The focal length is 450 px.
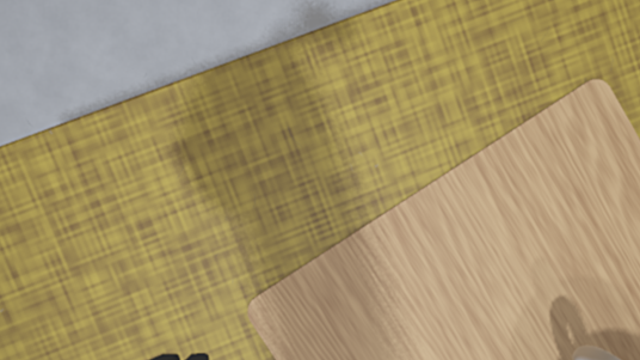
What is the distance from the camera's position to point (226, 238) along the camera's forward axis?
0.904ft

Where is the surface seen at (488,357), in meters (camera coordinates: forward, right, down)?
(0.287, 0.108, 0.113)

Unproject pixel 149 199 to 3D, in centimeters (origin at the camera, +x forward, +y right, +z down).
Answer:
(27.2, -10.3, 1.2)

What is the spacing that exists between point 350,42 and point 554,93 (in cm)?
13.3

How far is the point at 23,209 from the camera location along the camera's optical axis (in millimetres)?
268

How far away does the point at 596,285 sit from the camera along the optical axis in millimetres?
289

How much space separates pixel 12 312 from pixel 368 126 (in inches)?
9.52

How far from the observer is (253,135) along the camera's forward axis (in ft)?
0.900

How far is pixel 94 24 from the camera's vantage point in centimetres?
84.3

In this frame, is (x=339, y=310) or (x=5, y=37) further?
(x=5, y=37)

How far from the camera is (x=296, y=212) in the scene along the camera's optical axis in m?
0.277

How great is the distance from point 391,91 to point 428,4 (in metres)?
0.058

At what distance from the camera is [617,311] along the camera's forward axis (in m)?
0.291

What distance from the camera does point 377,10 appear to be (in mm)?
276

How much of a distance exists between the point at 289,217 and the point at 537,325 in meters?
0.174

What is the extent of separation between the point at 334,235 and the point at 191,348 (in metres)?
0.113

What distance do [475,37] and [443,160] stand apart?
0.079 m

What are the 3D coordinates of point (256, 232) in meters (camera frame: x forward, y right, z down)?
(0.276, -0.039, 0.032)

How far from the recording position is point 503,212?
28.4 centimetres
